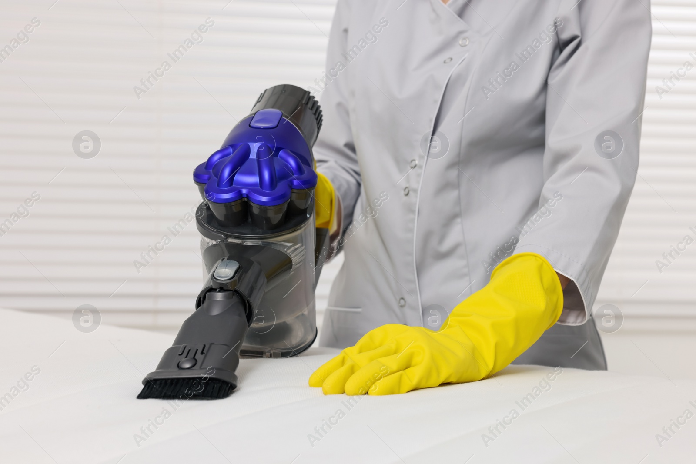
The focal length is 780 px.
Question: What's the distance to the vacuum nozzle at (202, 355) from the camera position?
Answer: The distance from the camera to the vacuum nozzle at (202, 355) comes out to 74.9cm.

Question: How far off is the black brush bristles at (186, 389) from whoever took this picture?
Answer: The black brush bristles at (186, 389) appear at a camera distance of 73.7cm.

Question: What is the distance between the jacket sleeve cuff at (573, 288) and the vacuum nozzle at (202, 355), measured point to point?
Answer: The straight-line distance between the jacket sleeve cuff at (573, 288) and the vacuum nozzle at (202, 355) is 42.9cm.

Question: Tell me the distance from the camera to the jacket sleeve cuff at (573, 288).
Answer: From the viewpoint of this photo, the jacket sleeve cuff at (573, 288) is 89.8cm away.

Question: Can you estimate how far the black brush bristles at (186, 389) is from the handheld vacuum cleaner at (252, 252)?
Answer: The distance of the handheld vacuum cleaner at (252, 252) from the black brush bristles at (186, 389) is about 16.8cm.

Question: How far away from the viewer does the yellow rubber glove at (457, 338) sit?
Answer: From where the picture was taken, the yellow rubber glove at (457, 338) is about 81.9cm away.

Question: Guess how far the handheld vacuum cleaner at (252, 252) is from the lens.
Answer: The handheld vacuum cleaner at (252, 252) is at a depth of 83.6cm.

